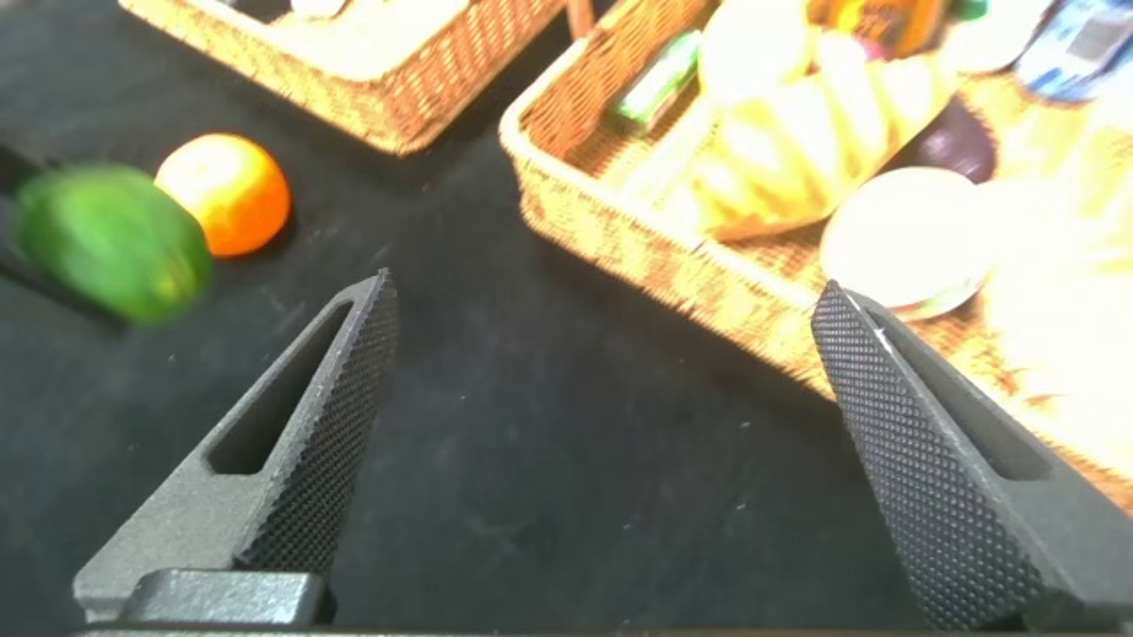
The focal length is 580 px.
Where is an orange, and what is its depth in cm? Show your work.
Pixel: (225, 191)
Opposite edges: (190, 140), (269, 240)
Size in the image = √((269 − 190)² + (240 − 140)²) = 127 px
Physical size ≈ 7.4 cm
Depth = focal length × physical size ÷ size in the image = 580 × 7.4 ÷ 127 = 33.8 cm
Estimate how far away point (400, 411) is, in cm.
31.3
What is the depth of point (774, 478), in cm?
27.7
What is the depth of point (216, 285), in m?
0.36
